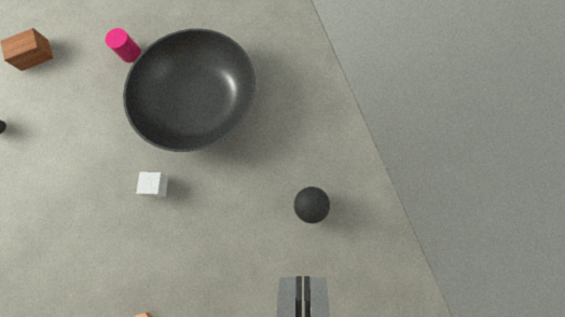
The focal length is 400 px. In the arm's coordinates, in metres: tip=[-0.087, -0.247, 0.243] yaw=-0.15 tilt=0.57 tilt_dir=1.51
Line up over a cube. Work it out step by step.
Cube: at (152, 184)
Spot straight below the gripper: (317, 267)
Gap right in the picture ≈ -0.183 m
Gap up in the picture ≈ 0.088 m
Picture right, in the arm's axes = (cos(yaw), sin(yaw)) = (cos(-0.15), sin(-0.15)) = (0.989, -0.149)
Picture up, in the arm's axes = (-sin(yaw), cos(yaw)) = (0.149, 0.989)
Move = gap right · picture right + gap up · picture up = -0.183 · (0.989, -0.149) + 0.088 · (0.149, 0.989) = (-0.168, 0.114) m
Target = tip + move = (-0.087, -0.247) + (-0.168, 0.114) = (-0.255, -0.133) m
Length of the move = √((-0.168)² + 0.114²) = 0.203 m
Lined up before the move (within 0.02 m)? 0.203 ≥ 0.02, so no
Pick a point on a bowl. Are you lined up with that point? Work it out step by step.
Bowl: at (189, 90)
Spot straight below the gripper: (317, 267)
Gap right in the picture ≈ -0.159 m
Gap up in the picture ≈ 0.212 m
Picture right, in the arm's axes = (cos(yaw), sin(yaw)) = (cos(-0.15), sin(-0.15)) = (0.989, -0.149)
Picture up, in the arm's axes = (-sin(yaw), cos(yaw)) = (0.149, 0.989)
Move = gap right · picture right + gap up · picture up = -0.159 · (0.989, -0.149) + 0.212 · (0.149, 0.989) = (-0.126, 0.233) m
Target = tip + move = (-0.087, -0.247) + (-0.126, 0.233) = (-0.213, -0.014) m
Length of the move = √((-0.126)² + 0.233²) = 0.265 m
Lined up (within 0.02 m)? 0.265 ≥ 0.02, so no
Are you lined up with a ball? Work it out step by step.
Ball: at (312, 205)
Spot straight below the gripper: (317, 267)
Gap right in the picture ≈ -0.003 m
Gap up in the picture ≈ 0.062 m
Picture right, in the arm's axes = (cos(yaw), sin(yaw)) = (cos(-0.15), sin(-0.15)) = (0.989, -0.149)
Picture up, in the arm's axes = (-sin(yaw), cos(yaw)) = (0.149, 0.989)
Move = gap right · picture right + gap up · picture up = -0.003 · (0.989, -0.149) + 0.062 · (0.149, 0.989) = (0.006, 0.062) m
Target = tip + move = (-0.087, -0.247) + (0.006, 0.062) = (-0.081, -0.185) m
Length of the move = √(0.006² + 0.062²) = 0.062 m
Lined up (within 0.02 m)? 0.062 ≥ 0.02, so no
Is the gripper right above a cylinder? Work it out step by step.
Cylinder: at (123, 44)
Spot straight below the gripper: (317, 267)
Gap right in the picture ≈ -0.233 m
Gap up in the picture ≈ 0.258 m
Picture right, in the arm's axes = (cos(yaw), sin(yaw)) = (cos(-0.15), sin(-0.15)) = (0.989, -0.149)
Picture up, in the arm's axes = (-sin(yaw), cos(yaw)) = (0.149, 0.989)
Move = gap right · picture right + gap up · picture up = -0.233 · (0.989, -0.149) + 0.258 · (0.149, 0.989) = (-0.192, 0.290) m
Target = tip + move = (-0.087, -0.247) + (-0.192, 0.290) = (-0.279, 0.043) m
Length of the move = √((-0.192)² + 0.290²) = 0.348 m
Lined up (within 0.02 m)? 0.348 ≥ 0.02, so no
